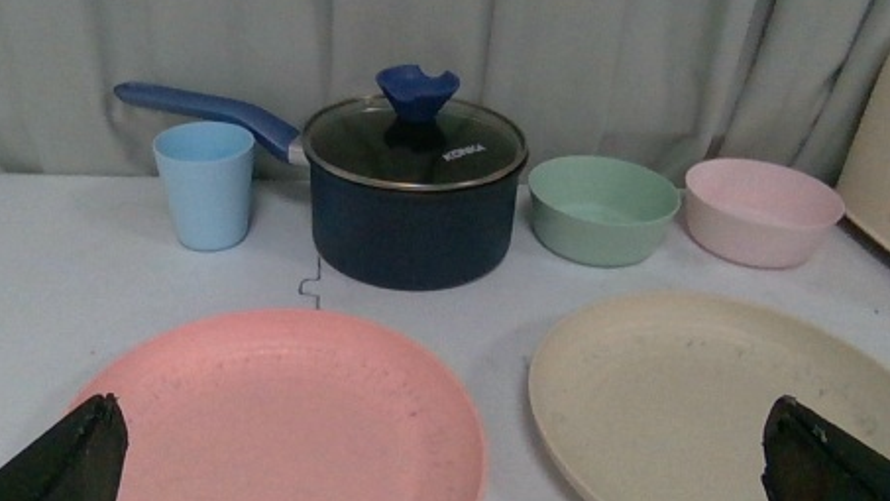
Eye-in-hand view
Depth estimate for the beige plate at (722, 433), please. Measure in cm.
45
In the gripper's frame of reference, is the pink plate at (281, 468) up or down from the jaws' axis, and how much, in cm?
25 down
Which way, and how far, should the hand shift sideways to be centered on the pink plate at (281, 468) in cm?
5 left
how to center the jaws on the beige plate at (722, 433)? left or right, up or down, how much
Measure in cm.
20 right / 25 down
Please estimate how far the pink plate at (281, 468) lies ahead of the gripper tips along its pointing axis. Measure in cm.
23
